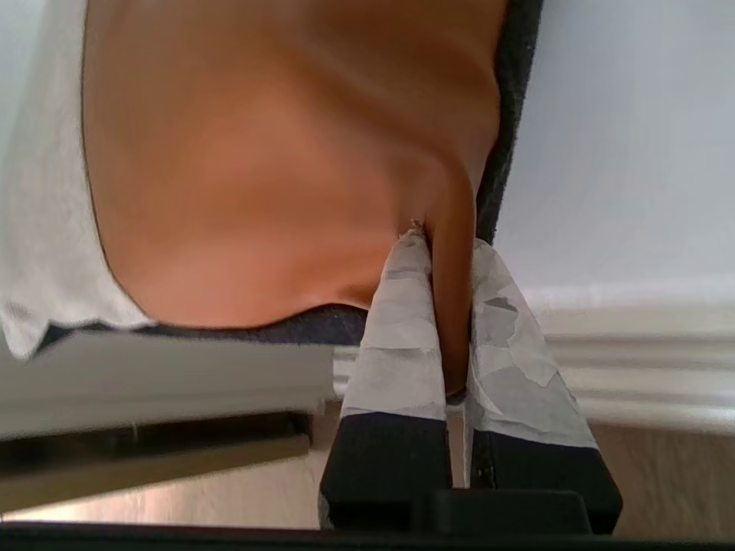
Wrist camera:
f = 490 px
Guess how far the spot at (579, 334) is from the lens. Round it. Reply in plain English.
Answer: 0.63 meters.
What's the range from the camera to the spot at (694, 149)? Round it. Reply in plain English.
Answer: That's 0.54 meters.
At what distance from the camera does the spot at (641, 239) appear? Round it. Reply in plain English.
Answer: Approximately 0.58 meters.
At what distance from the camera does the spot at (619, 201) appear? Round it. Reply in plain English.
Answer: It's roughly 0.59 meters from the lens.
